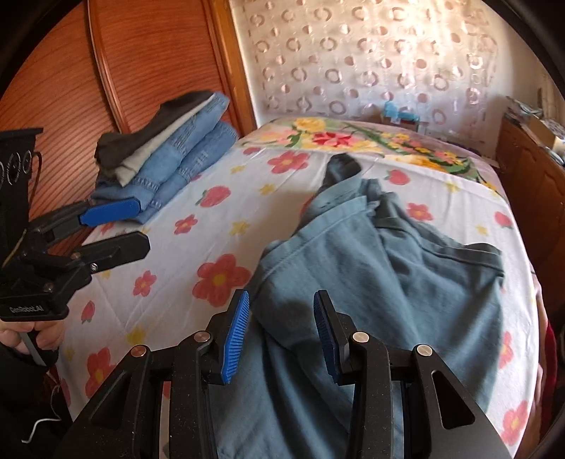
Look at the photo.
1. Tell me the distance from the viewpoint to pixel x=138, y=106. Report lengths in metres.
Around 0.751 m.
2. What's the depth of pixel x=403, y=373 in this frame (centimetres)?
Roughly 7.1 cm from the viewpoint.
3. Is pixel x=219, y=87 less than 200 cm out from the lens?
yes
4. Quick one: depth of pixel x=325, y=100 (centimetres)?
Approximately 208.3 cm.
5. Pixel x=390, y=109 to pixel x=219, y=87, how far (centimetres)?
Around 162.4 cm.
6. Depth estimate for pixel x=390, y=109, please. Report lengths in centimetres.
It's about 176.3 cm away.
